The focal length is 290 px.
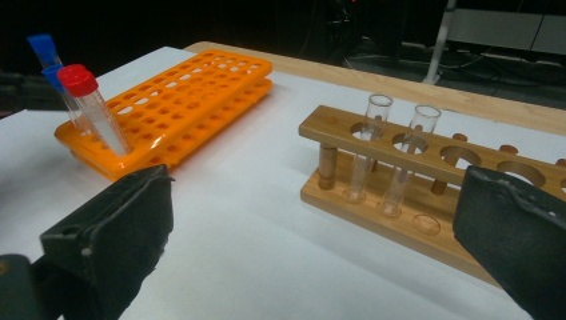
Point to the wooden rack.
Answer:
(413, 174)

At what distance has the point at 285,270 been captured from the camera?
0.220 m

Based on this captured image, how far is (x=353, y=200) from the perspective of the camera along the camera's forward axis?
9.59 inches

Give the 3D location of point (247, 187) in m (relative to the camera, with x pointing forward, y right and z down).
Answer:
(0.287, -0.034, 0.026)

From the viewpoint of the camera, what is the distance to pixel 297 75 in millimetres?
491

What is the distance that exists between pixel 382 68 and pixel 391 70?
0.057 m

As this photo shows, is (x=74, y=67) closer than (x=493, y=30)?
Yes

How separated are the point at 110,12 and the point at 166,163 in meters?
1.112

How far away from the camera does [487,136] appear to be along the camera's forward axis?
31.6 centimetres

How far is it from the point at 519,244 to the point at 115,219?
0.294 feet

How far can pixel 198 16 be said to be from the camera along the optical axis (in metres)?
1.474

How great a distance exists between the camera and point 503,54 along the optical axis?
173.0 cm

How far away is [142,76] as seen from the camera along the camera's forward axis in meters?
0.504

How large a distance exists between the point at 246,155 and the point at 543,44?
1.592 meters

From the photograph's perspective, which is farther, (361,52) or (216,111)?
(361,52)

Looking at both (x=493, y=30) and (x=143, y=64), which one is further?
(x=493, y=30)

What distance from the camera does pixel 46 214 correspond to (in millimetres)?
281

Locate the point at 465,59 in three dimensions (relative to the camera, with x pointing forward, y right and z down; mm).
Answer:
(1778, 1135, -628)
